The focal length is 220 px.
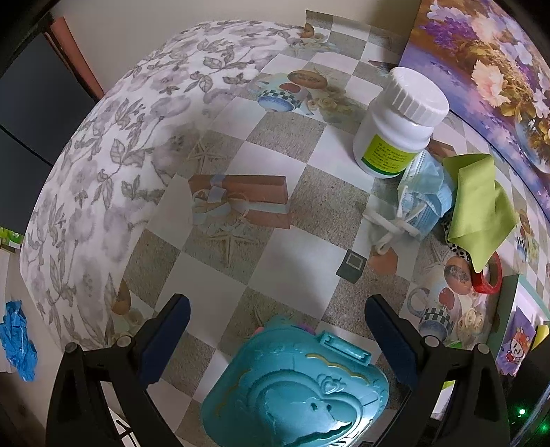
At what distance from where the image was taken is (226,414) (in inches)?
2.59

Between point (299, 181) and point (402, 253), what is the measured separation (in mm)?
114

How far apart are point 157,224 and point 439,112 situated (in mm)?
247

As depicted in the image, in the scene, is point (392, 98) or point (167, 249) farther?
point (167, 249)

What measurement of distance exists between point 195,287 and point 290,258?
0.273 ft

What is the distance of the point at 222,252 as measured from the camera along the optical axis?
0.17 meters

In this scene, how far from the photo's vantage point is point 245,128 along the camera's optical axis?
0.21 metres

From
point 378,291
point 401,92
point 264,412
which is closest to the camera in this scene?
point 264,412

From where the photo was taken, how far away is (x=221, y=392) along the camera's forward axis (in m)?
0.07

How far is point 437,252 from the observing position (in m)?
0.17

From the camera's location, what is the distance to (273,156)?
198 millimetres

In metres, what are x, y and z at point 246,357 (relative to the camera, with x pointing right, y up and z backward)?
(-0.012, -0.056, -0.077)

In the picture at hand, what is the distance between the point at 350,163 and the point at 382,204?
1.97 inches

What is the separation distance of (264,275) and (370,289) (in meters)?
0.09

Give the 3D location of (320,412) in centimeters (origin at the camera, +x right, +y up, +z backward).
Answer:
(1.9, -7.9, -6.3)

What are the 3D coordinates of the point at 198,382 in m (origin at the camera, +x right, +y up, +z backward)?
(-0.068, -0.137, -0.140)

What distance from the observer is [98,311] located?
0.517 ft

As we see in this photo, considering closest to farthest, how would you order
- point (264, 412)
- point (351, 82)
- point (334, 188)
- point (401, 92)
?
point (264, 412) < point (401, 92) < point (334, 188) < point (351, 82)

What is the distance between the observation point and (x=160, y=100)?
236 millimetres

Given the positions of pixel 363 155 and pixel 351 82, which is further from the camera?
pixel 351 82

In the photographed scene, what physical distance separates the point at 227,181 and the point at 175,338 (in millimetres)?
143

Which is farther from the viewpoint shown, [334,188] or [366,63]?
[366,63]

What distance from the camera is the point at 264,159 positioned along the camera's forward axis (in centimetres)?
19.8
